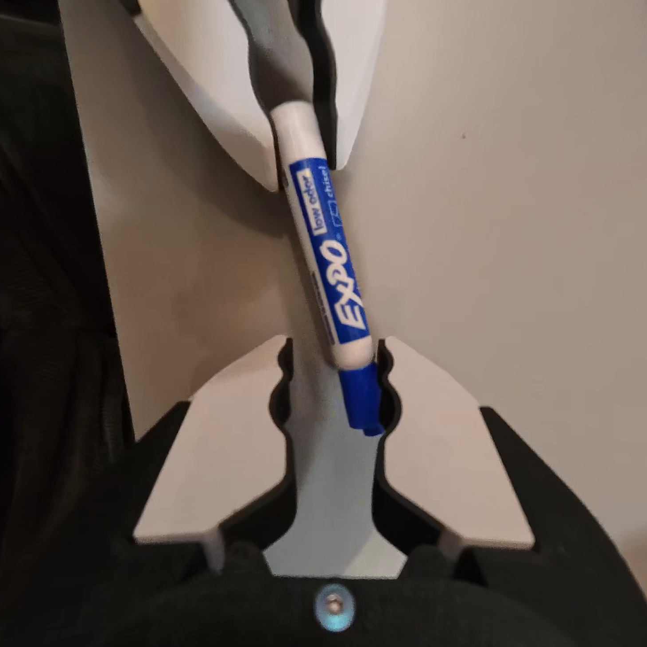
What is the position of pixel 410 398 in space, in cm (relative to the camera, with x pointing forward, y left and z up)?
(9.5, -2.4, -2.1)

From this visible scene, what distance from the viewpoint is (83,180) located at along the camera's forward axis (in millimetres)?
245

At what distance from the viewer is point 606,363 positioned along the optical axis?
17.0 cm

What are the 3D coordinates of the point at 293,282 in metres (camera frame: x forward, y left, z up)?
(0.167, 0.013, 0.017)

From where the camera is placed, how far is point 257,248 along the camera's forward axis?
6.61 inches

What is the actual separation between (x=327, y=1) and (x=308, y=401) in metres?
0.14

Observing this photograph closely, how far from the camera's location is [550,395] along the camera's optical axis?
0.549ft

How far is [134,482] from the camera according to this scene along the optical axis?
0.07m

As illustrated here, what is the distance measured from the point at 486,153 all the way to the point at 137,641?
0.21m

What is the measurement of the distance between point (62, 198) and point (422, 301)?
0.23m

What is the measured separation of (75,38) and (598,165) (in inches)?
9.59

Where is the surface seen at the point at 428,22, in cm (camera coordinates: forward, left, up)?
(17.9, -5.0, 13.6)

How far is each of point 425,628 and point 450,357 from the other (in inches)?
5.31

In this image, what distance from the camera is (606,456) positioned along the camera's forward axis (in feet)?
0.54

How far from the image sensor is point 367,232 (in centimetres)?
17.1

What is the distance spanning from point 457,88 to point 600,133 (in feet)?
0.24

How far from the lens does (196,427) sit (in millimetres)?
85

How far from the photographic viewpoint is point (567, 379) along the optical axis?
0.17 metres
